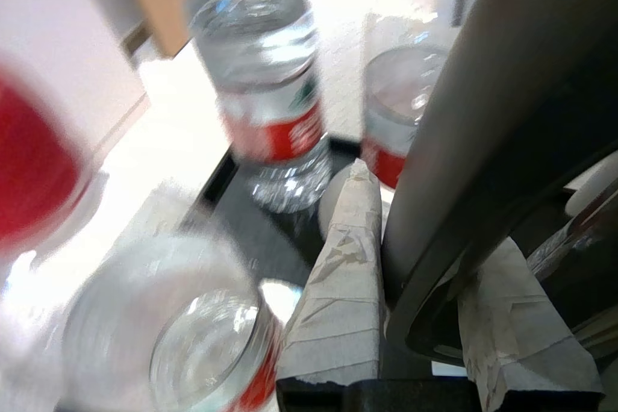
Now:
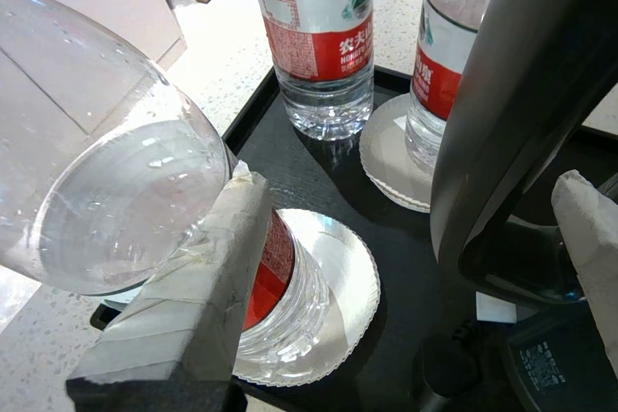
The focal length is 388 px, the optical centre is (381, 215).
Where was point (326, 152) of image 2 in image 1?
[287, 222]
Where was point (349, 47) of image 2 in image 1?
[298, 133]
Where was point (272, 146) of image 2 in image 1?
[237, 222]
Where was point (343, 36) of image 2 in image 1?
[291, 125]
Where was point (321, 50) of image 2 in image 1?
[274, 136]
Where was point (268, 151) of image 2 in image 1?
[234, 227]
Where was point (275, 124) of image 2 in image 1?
[237, 201]
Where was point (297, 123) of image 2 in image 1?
[258, 197]
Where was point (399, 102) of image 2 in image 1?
[353, 170]
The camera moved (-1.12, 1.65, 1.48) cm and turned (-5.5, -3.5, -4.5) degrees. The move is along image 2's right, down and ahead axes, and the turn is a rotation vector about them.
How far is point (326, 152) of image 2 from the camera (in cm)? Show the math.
In image 1: (287, 222)
Lens distortion: small
Without the rotation = (287, 222) rotated by (5.5, 3.5, 4.5) degrees = (313, 178)
Disparity in y = 178 - 152 = 26 px
Pixels from centre = 178 - 215 = -37 px
Depth = (focal length · move down - pixels from centre · move ahead) / disparity = (388 · 1.65 - (-37) · 1.48) / 26 = (640.2 - (-54.76)) / 26 = 694.96 / 26 = 26.7 cm
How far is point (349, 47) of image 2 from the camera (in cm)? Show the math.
In image 1: (298, 133)
Lens distortion: small
Without the rotation = (298, 133) rotated by (5.5, 3.5, 4.5) degrees = (329, 89)
Disparity in y = 89 - 47 = 42 px
Pixels from centre = 89 - 215 = -126 px
Depth = (focal length · move down - pixels from centre · move ahead) / disparity = (388 · 1.65 - (-126) · 1.48) / 42 = (640.2 - (-186.48)) / 42 = 826.68 / 42 = 19.7 cm
